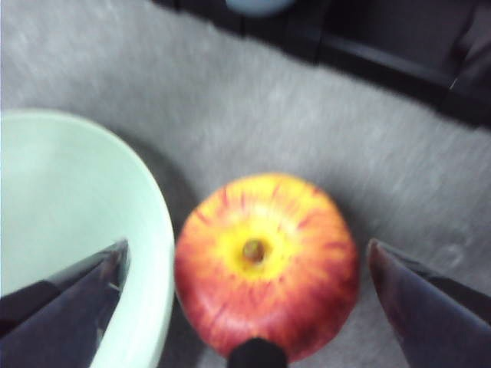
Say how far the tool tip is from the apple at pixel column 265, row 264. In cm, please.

2.0 cm

